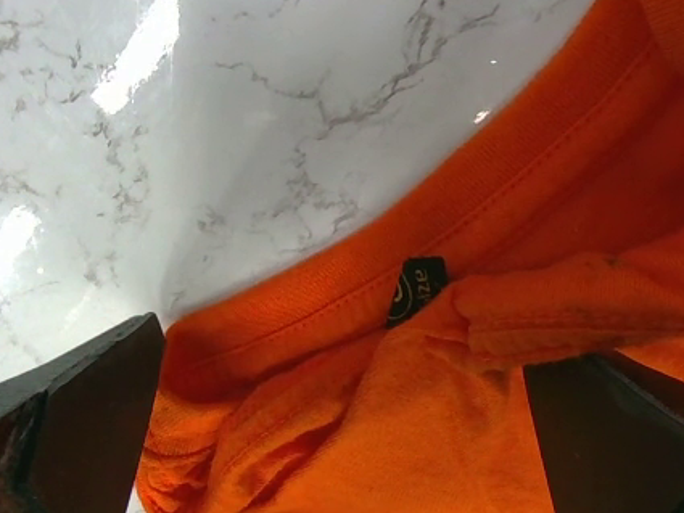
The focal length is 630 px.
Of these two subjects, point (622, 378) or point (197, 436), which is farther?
point (197, 436)

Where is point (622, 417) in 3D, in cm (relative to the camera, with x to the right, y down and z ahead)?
(4.2, 2.4, 9.5)

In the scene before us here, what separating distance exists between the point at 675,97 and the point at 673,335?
4.4cm

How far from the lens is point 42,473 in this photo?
0.302ft

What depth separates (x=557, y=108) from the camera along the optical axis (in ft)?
0.397

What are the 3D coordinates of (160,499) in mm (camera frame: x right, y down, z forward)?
(-49, 65, 168)

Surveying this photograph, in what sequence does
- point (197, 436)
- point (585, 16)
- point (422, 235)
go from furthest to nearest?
point (197, 436) > point (422, 235) > point (585, 16)

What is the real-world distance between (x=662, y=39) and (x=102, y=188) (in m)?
0.117

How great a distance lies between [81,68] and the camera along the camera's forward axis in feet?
0.415

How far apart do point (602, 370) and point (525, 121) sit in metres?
0.050

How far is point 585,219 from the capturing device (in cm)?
12.7

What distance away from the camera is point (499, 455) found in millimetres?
153

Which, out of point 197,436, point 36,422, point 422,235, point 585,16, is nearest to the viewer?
point 36,422

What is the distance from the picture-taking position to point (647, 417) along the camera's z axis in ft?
0.287

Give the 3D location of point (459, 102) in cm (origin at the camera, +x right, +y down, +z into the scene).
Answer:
(2.3, -3.1, 12.5)

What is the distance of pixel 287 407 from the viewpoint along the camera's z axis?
0.149 m

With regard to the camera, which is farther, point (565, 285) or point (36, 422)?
point (565, 285)

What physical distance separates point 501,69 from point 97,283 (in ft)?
0.347

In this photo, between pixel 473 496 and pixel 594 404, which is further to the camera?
pixel 473 496

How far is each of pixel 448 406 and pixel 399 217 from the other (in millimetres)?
44

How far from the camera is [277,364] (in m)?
0.156

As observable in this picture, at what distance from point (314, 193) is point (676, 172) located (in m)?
0.073

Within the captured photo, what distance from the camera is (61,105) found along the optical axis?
131 millimetres
